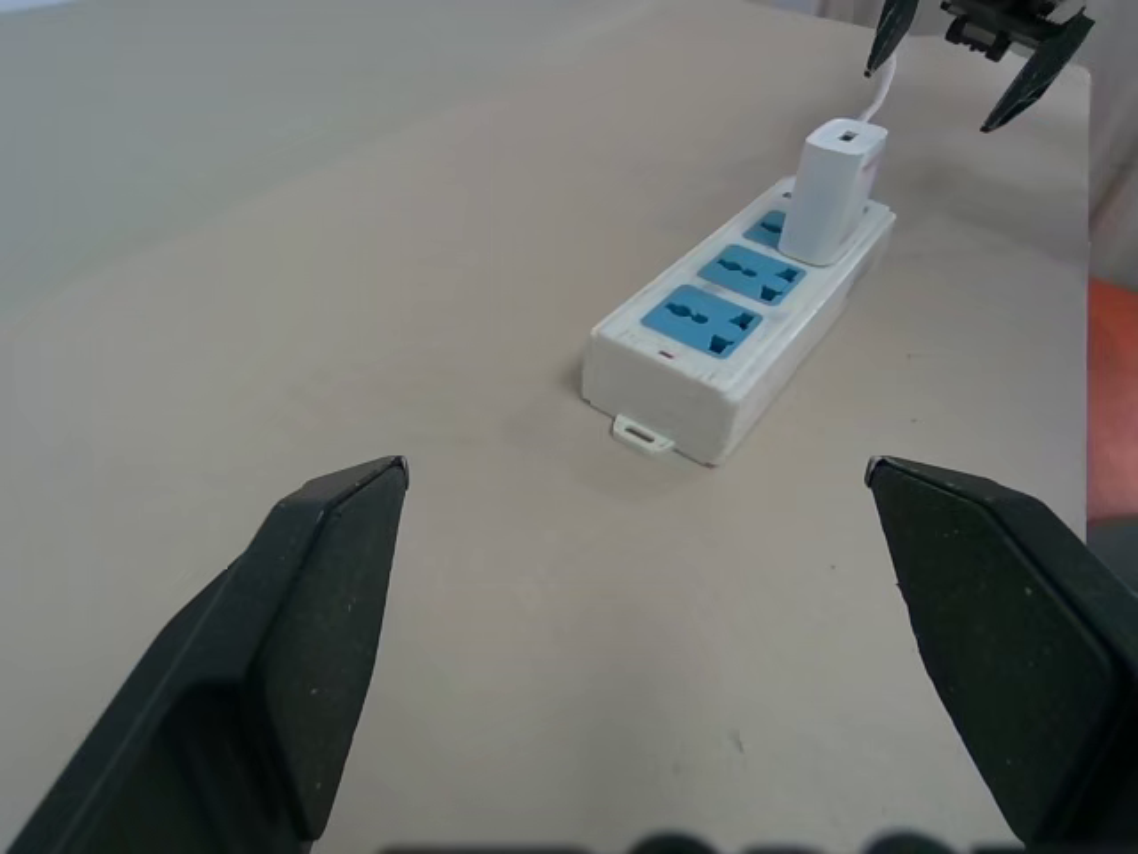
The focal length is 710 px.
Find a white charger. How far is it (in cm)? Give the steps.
Location: (843, 152)
Edges: (811, 264), (851, 120)
Apparent size = sqrt((851 - 811)**2 + (264 - 120)**2) = 149 px
True size ~ 5.8 cm
Distance = focal length * true size / apparent size = 710 * 5.8 / 149 = 27.6 cm
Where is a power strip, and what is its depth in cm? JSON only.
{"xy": [685, 365], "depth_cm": 22.3}
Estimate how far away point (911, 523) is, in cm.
8.9
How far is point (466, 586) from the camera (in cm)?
19.4
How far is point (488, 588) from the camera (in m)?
0.194
